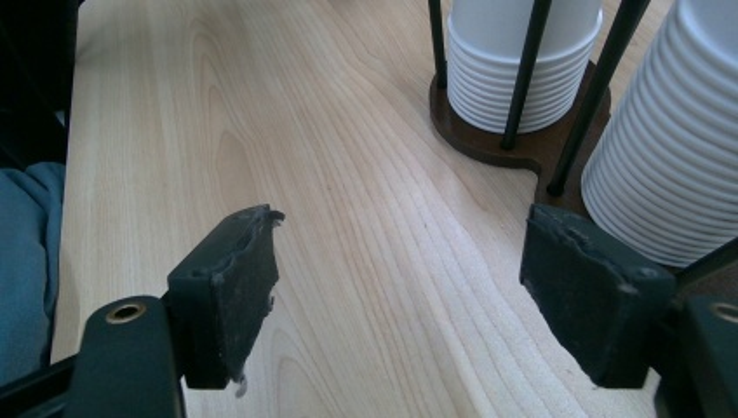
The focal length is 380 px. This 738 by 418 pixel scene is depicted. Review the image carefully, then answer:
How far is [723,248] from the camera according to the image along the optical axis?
12.4cm

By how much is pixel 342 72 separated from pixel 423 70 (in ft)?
0.207

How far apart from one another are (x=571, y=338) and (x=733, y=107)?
0.281 feet

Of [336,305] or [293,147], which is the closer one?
[336,305]

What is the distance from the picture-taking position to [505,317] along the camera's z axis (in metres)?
0.178

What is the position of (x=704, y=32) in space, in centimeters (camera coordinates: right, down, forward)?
(9.6, -5.0, 10.8)

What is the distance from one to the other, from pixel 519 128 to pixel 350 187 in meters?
0.104

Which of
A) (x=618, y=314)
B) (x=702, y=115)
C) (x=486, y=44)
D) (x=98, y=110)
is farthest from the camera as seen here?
(x=98, y=110)

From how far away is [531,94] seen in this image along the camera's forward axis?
0.192 meters

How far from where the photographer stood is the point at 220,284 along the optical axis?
6.7cm

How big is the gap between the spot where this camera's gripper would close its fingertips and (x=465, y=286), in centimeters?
9.3

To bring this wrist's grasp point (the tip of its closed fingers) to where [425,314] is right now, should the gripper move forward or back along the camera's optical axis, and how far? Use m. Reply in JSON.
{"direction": "forward", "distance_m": 0.073}

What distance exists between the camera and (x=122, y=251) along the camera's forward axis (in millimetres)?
239

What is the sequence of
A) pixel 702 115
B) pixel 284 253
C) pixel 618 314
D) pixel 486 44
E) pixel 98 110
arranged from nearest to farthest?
pixel 618 314, pixel 702 115, pixel 486 44, pixel 284 253, pixel 98 110

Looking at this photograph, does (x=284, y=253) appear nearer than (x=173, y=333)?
No

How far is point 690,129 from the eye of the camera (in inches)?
4.66

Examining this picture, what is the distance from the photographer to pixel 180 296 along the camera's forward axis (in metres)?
0.067

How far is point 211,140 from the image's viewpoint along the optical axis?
0.278m

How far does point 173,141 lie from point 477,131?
221 millimetres

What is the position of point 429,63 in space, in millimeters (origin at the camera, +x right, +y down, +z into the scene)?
(45, -108, 281)

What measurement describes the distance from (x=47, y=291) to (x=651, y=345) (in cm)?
29.7

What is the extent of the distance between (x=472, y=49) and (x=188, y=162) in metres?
0.203

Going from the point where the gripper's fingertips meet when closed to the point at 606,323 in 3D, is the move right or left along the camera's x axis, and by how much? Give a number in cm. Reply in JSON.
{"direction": "right", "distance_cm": 3.4}

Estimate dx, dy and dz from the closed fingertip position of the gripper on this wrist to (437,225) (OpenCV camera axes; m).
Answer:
(0.030, 0.003, 0.098)

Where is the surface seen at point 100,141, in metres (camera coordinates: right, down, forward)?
(-0.215, -0.053, 0.301)

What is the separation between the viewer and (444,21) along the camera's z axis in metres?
0.302
